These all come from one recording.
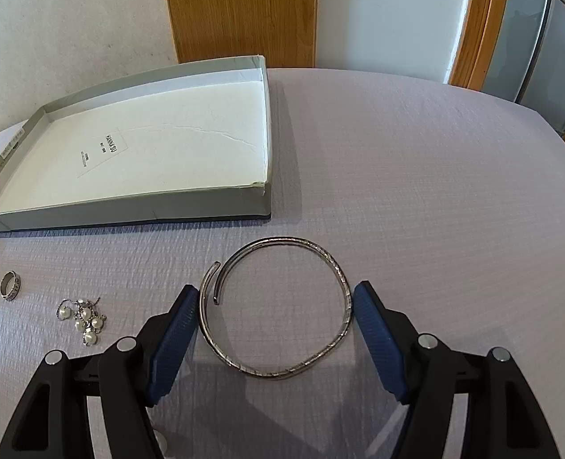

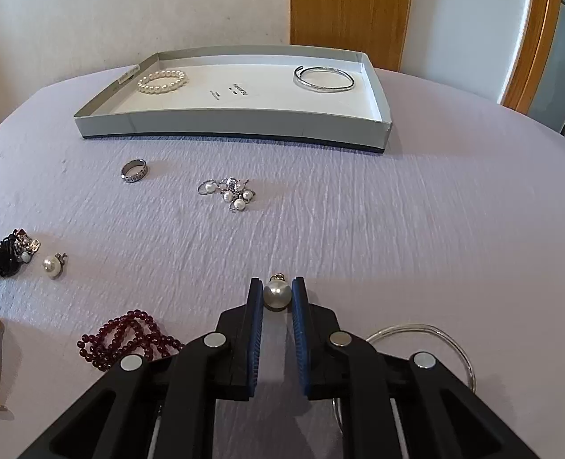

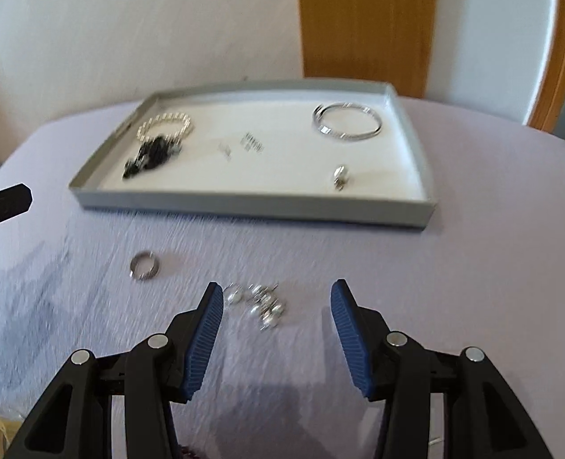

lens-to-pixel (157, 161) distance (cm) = 23
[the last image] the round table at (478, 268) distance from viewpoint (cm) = 15
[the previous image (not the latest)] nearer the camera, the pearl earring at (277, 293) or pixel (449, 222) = pearl earring at (277, 293)
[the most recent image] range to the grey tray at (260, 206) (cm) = 17
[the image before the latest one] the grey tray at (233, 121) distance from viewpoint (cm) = 19
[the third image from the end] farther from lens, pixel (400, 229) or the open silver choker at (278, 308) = pixel (400, 229)
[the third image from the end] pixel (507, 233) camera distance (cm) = 15
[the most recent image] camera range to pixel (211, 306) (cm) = 10
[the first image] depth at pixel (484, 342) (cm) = 11
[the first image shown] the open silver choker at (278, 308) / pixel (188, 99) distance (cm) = 21
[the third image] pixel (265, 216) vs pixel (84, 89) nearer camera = pixel (265, 216)
